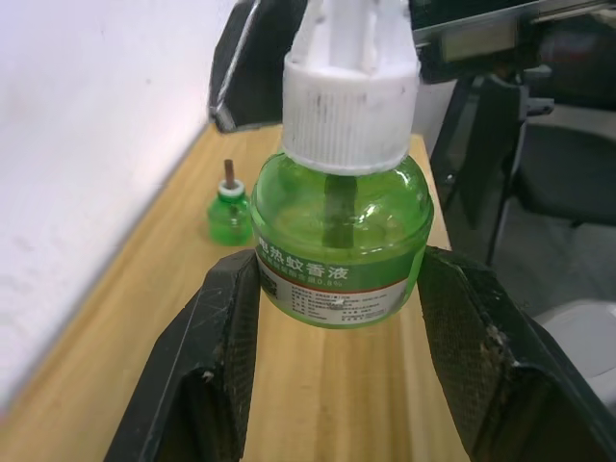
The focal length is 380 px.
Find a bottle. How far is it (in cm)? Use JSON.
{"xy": [343, 211], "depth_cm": 7.1}
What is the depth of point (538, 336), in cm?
6.1
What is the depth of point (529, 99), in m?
0.768
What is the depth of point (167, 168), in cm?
39.6
